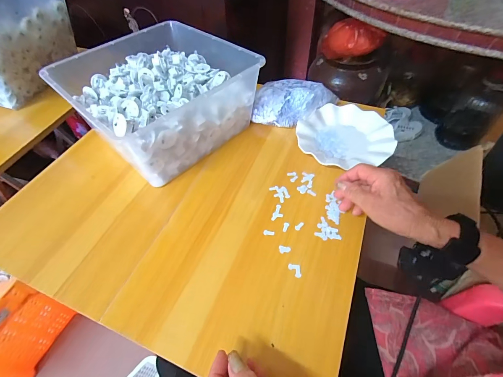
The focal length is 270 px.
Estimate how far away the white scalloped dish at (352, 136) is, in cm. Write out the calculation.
Edges: (296, 137), (396, 140)
Real size ≈ 19.9 cm
Size in the image = √((396 − 296)² + (140 − 137)²) = 100 px
Distance = focal length × real size / size in the image = 270 × 19.9 / 100 = 53.7 cm
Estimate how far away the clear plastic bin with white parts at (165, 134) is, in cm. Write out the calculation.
Edges: (66, 57), (184, 171)
Real size ≈ 32.2 cm
Size in the image = √((184 − 66)² + (171 − 57)²) = 164 px
Distance = focal length × real size / size in the image = 270 × 32.2 / 164 = 53.0 cm
